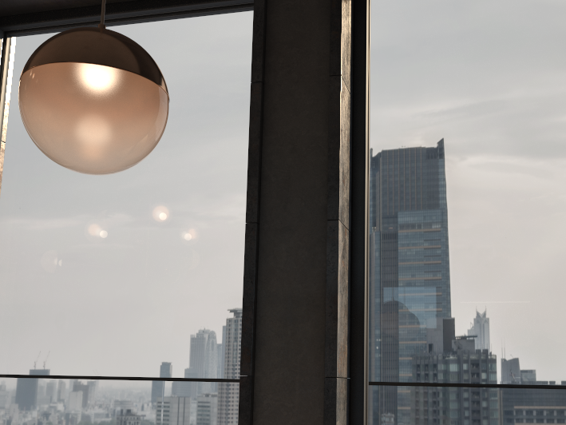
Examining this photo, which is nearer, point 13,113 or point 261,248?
point 261,248

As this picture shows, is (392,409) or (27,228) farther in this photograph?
(27,228)

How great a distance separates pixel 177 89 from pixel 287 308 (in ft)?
4.20

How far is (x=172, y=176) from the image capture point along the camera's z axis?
130 inches

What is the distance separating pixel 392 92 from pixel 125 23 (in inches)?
55.0

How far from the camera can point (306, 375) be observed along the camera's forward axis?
264 centimetres

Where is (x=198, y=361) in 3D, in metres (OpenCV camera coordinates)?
(-0.37, 0.65, 3.06)

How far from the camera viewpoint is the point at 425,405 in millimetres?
2751

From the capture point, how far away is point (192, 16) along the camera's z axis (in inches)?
137

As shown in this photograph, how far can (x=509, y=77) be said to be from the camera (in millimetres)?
2972

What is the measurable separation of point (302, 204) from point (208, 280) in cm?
62

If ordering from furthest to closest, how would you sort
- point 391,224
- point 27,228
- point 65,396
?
1. point 27,228
2. point 65,396
3. point 391,224

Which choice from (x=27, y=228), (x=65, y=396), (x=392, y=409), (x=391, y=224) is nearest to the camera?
(x=392, y=409)

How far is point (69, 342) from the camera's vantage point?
3.26 meters

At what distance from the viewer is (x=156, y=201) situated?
130 inches

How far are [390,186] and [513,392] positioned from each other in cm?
98

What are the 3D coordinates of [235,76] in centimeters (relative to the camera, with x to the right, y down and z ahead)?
(-22, -63, 334)

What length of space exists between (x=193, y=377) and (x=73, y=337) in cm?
62

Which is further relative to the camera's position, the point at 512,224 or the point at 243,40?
the point at 243,40

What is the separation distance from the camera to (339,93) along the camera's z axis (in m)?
2.85

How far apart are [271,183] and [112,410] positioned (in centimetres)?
125

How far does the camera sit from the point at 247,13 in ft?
11.1

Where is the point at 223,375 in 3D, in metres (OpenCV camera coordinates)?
(-0.26, 0.70, 3.01)
